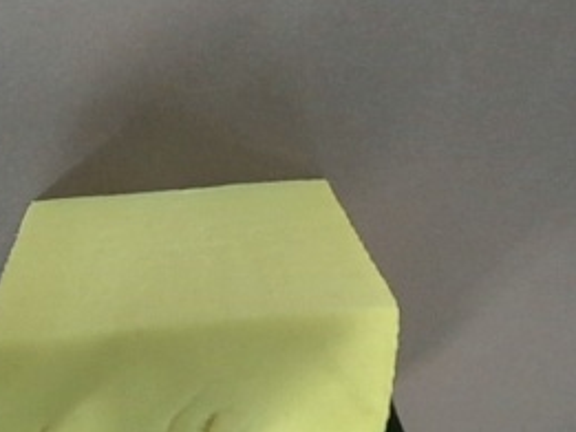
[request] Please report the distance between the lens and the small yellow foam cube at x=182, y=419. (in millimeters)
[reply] About 129 mm from the camera.
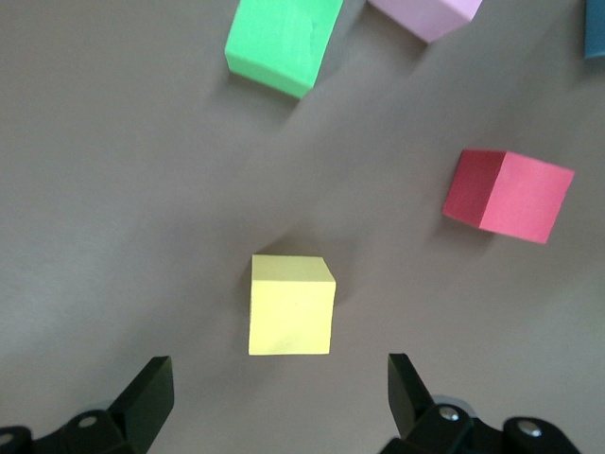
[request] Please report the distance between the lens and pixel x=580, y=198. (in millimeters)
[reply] About 349 mm from the camera.
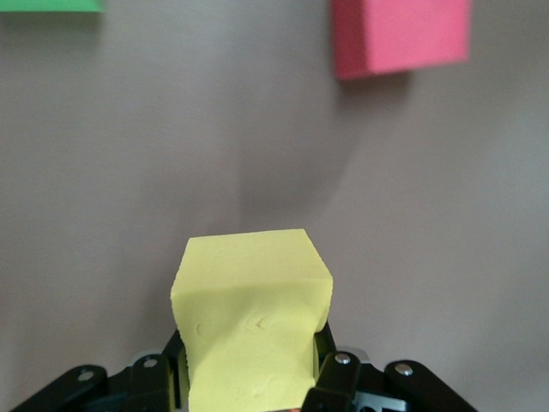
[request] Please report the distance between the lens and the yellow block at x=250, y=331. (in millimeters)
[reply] About 128 mm from the camera.
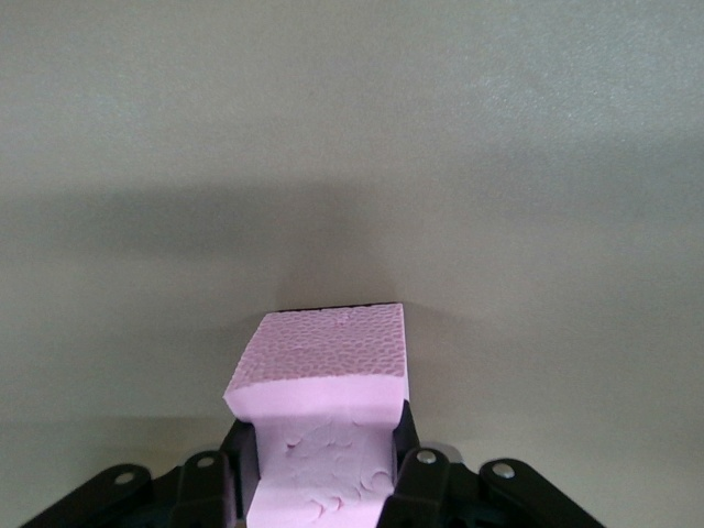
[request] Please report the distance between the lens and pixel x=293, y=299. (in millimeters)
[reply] About 191 mm from the camera.
